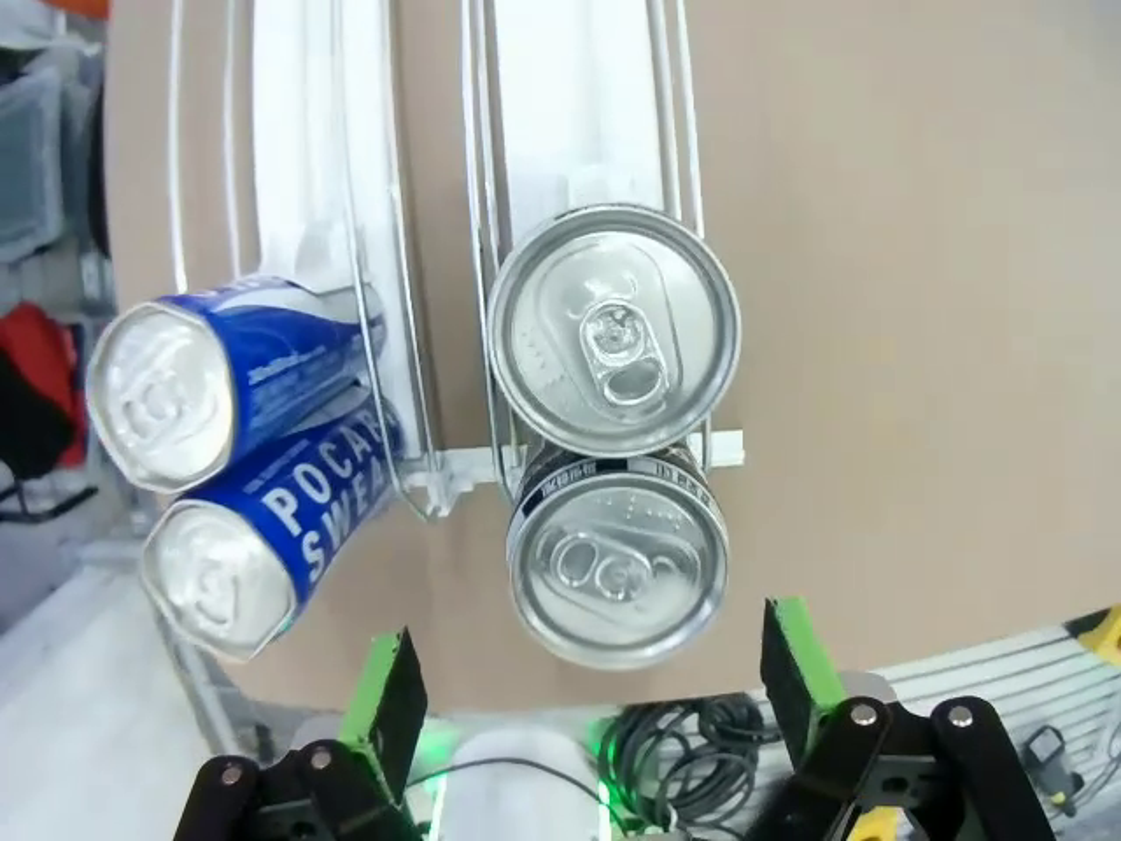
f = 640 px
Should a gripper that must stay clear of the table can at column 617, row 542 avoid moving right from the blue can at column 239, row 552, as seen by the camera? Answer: Yes.
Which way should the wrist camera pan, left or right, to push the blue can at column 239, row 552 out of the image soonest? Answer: Right.
